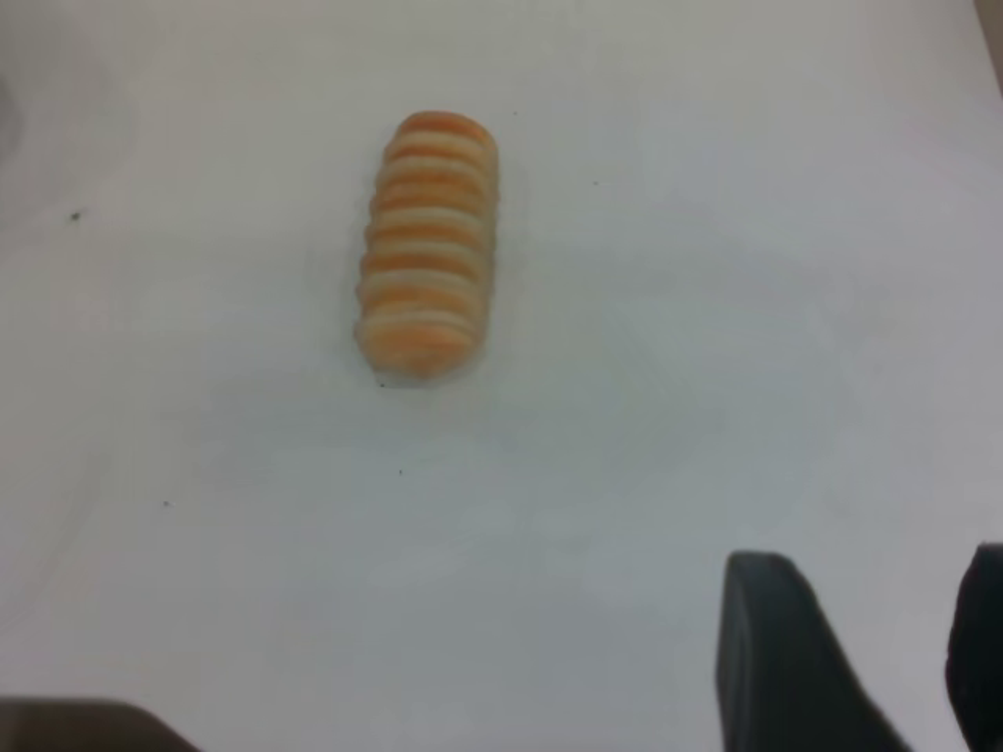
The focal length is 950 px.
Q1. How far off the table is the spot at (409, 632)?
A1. Its height is 0.0 cm.

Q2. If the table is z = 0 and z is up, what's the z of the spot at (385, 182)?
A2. Its height is 3.5 cm.

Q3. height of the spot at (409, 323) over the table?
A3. It's 3.9 cm up.

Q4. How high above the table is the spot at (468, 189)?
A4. Its height is 3.8 cm.

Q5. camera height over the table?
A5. It's 41.8 cm up.

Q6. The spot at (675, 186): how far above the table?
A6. It's 0.0 cm up.

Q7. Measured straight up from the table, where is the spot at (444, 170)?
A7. Its height is 4.2 cm.

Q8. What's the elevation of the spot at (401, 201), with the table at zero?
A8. It's 3.9 cm up.

